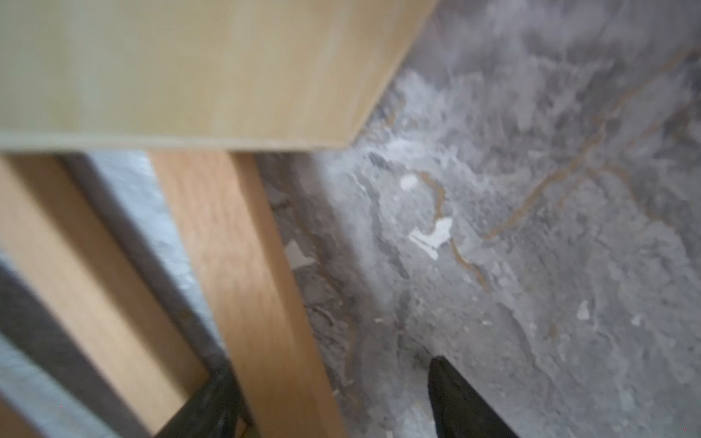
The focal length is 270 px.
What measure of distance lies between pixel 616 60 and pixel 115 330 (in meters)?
0.162

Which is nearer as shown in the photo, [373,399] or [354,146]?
[354,146]

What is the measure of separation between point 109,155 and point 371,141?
79mm

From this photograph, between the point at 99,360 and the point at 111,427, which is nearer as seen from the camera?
the point at 99,360

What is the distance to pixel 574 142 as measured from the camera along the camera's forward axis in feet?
0.275

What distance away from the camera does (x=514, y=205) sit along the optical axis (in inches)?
3.45

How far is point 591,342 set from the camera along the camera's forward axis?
0.331 feet

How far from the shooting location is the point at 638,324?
0.100 metres

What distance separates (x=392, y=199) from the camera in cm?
8.5

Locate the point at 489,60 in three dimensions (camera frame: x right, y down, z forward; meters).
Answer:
(0.039, -0.041, 0.077)

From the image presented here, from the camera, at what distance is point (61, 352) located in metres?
0.093

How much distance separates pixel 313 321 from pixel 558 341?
0.293 feet

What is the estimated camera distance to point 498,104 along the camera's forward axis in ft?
0.264

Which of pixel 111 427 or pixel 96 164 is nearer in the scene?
pixel 96 164

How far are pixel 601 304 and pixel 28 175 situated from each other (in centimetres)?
17.8

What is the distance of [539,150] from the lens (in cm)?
8.4

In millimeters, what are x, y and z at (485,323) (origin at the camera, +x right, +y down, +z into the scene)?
(48, 35, 97)

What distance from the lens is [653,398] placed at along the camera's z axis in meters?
0.108

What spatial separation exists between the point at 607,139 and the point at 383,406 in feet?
0.369

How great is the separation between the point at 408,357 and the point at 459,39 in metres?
0.097

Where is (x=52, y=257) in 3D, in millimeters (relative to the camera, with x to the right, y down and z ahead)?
(-82, 10, 69)
